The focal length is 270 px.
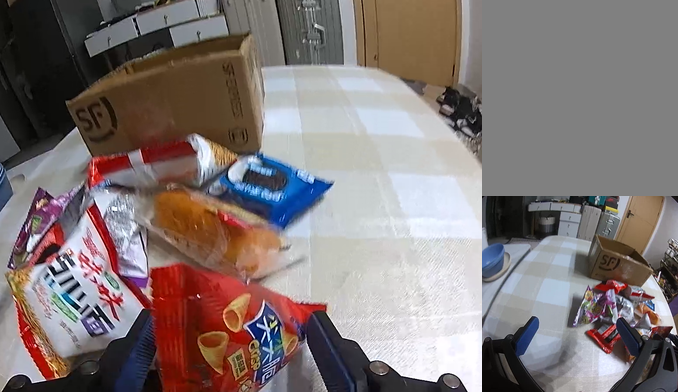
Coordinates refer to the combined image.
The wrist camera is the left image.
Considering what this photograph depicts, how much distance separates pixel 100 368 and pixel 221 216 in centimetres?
9.4

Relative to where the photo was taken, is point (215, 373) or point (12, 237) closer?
point (215, 373)

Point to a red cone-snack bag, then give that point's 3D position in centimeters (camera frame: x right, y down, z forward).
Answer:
[220,365], at (-0.7, 5.9, 8.1)

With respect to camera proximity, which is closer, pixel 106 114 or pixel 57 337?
pixel 57 337

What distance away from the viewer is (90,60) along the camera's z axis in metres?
1.608

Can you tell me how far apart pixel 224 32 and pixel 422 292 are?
5.514 feet

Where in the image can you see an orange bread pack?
(216, 229)

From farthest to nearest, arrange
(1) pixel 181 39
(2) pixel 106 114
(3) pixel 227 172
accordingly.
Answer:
(1) pixel 181 39
(2) pixel 106 114
(3) pixel 227 172

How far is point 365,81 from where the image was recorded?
0.411 metres

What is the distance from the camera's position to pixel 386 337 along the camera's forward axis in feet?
0.368

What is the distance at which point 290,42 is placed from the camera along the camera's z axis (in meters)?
1.403

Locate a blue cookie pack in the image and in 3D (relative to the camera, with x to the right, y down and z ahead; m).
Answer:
(272, 185), at (0.022, -0.007, 0.183)

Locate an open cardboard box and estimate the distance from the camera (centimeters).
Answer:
(177, 98), 22.9 centimeters

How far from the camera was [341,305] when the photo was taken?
0.435ft

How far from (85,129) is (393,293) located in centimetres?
32.3

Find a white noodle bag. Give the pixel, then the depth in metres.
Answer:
(80, 290), 0.118 metres

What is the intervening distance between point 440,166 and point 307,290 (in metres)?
0.194

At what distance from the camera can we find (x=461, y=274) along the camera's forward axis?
127 millimetres

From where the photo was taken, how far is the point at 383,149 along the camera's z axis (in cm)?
24.1

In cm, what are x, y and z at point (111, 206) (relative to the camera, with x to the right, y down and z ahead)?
(-9.5, 0.5, 18.0)

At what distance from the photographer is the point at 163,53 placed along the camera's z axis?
34.4cm

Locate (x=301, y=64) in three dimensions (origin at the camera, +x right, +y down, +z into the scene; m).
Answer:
(0.364, -0.821, 1.485)
